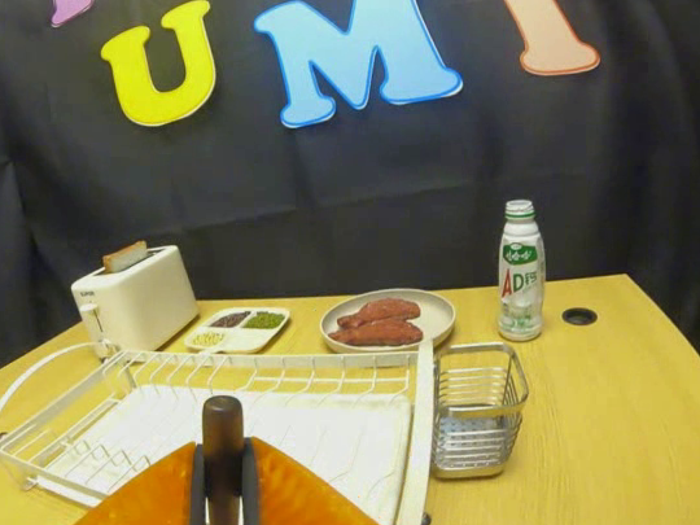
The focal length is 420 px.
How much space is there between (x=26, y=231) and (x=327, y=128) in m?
0.942

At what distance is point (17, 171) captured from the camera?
93.5cm

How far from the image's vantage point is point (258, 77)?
2.554 feet

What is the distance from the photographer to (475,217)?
0.747 meters

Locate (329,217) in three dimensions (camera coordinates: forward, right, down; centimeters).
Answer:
(83.0, -3.7, -10.1)

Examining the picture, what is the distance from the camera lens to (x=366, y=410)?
0.443 meters

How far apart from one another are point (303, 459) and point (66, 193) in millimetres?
1004

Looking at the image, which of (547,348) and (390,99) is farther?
(390,99)

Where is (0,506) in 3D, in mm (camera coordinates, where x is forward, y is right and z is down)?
(264, -347, 311)

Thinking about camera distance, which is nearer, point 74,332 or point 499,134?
point 499,134

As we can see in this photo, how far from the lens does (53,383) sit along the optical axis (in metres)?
0.571

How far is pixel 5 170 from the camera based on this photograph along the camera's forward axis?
2.981 ft

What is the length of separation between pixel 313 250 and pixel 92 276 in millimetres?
433

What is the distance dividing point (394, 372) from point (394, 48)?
631mm

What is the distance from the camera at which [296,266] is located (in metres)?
0.878

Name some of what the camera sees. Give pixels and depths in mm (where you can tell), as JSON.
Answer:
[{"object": "orange plate", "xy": [148, 512], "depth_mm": 81}, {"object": "white wire dish rack", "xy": [109, 415]}, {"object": "dark brown wooden spoon handle", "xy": [222, 440], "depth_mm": 113}]

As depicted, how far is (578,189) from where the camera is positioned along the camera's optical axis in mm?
683

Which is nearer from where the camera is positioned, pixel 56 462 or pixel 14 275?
pixel 56 462
